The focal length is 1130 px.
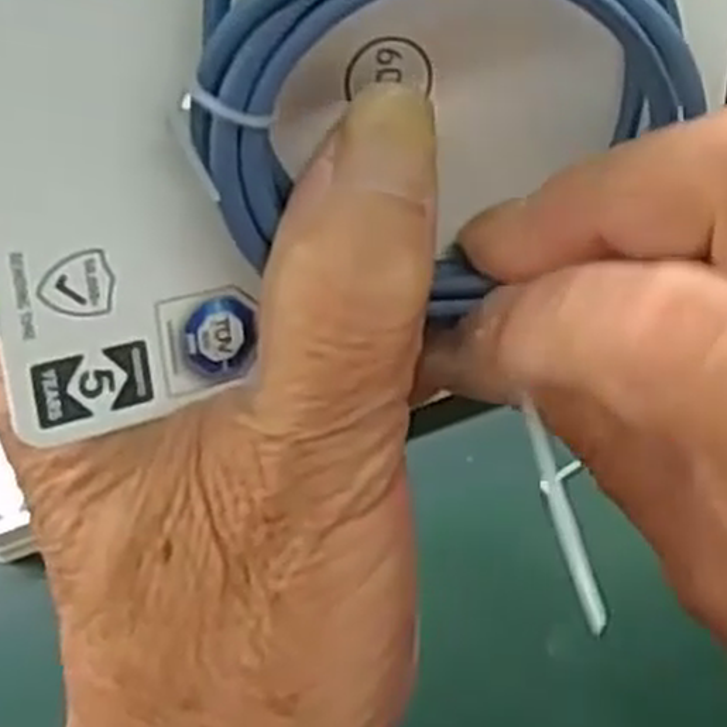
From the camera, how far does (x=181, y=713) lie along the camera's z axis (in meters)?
0.18

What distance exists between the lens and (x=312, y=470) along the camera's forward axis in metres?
0.17

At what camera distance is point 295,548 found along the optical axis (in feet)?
0.56

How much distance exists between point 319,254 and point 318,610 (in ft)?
0.17

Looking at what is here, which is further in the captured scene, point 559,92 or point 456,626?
point 456,626

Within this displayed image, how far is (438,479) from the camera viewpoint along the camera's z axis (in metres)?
0.31

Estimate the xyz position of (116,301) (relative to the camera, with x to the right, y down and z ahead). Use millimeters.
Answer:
(-37, -10, 176)

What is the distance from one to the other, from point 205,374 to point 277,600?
0.124ft

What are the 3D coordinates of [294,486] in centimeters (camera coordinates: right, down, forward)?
(-1.0, 1.8, 17.2)

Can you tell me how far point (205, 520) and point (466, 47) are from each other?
8.3 centimetres

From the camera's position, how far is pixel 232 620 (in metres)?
0.17

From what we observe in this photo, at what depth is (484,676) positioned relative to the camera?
0.32m

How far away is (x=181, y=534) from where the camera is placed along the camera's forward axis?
0.17 metres

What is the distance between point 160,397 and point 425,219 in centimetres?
5.1

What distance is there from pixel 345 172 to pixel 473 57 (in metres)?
0.03

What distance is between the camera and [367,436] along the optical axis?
17.3cm

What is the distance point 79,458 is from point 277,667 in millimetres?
43

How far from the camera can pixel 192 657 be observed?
0.574 feet

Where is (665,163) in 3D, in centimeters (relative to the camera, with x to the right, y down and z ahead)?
(4.3, -2.9, 15.7)

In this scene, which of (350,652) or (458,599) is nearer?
(350,652)
